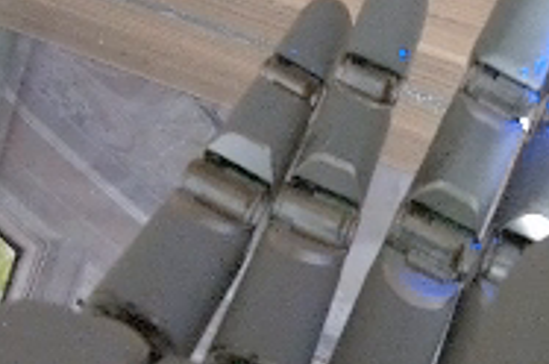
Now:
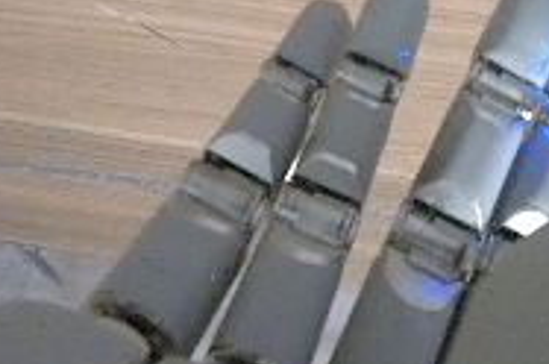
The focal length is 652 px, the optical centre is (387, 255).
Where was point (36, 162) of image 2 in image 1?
[259, 37]
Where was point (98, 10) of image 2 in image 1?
out of view
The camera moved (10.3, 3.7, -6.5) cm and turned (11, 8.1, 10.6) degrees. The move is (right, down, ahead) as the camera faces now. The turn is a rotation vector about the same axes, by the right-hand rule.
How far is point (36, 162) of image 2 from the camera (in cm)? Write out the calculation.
Same point in image 1: (259, 37)
Lens distortion: small, but non-square pixels can throw off triangulation
Depth ~ 48.5 cm
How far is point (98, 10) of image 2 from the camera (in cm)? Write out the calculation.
Same point in image 1: out of view, so can't triangulate
Depth ~ 28.8 cm
